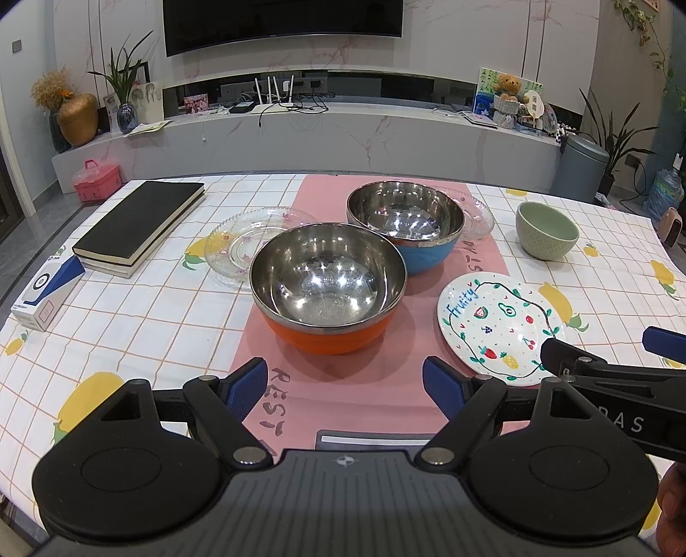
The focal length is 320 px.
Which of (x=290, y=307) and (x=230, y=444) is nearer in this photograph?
(x=230, y=444)

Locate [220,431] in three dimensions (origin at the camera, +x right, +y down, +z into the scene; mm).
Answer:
(-30, 35, 68)

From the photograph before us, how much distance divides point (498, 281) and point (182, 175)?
5.523 feet

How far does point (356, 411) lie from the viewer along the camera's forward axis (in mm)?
239

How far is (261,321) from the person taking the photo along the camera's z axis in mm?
303

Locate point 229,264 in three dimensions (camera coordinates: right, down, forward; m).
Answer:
(-0.133, -0.025, 0.355)

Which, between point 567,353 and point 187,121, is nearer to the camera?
point 567,353

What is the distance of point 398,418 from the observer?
0.234 metres

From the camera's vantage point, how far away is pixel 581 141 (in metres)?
1.094

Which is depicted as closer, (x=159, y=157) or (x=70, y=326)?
(x=70, y=326)

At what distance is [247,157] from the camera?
1.447 m

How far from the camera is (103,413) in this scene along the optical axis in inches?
2.56

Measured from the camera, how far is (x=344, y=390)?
0.252 m

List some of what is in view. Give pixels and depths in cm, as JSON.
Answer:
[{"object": "blue bowl", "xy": [406, 225], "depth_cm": 35.4}]

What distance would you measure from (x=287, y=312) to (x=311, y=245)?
0.067m

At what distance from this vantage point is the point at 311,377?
260 mm

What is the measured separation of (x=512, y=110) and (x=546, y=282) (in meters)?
1.408

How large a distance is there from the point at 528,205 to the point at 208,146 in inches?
59.20
